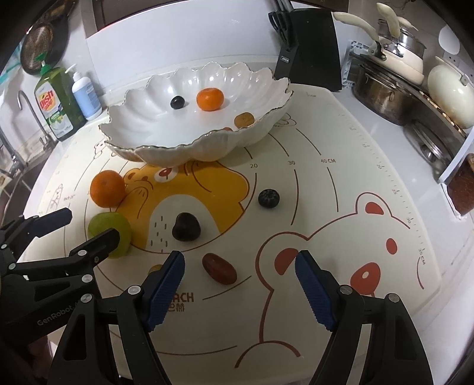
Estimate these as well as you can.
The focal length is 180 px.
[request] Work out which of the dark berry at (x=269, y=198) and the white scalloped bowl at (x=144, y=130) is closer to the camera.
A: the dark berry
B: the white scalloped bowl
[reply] A: the dark berry
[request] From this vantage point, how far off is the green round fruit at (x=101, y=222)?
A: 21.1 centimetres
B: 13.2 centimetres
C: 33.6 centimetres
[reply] B: 13.2 centimetres
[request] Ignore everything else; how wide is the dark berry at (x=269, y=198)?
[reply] 2.1 centimetres
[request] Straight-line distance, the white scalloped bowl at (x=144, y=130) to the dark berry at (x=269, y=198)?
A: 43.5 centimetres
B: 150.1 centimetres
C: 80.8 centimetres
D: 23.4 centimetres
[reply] D: 23.4 centimetres
